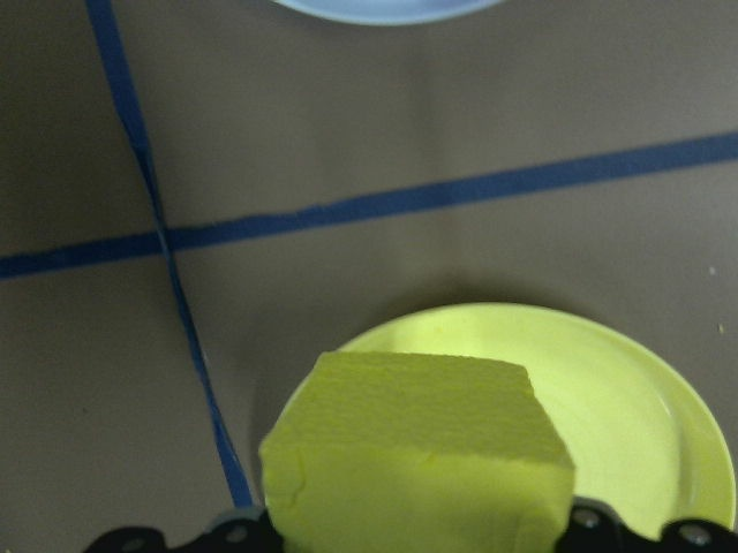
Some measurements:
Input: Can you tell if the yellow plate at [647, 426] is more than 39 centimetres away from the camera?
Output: No
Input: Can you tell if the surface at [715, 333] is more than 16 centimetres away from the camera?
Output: Yes
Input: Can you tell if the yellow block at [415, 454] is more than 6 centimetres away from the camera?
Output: Yes
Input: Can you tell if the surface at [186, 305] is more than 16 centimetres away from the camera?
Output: Yes
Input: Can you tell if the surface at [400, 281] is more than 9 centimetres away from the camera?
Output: Yes
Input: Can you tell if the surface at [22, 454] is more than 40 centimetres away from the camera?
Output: No
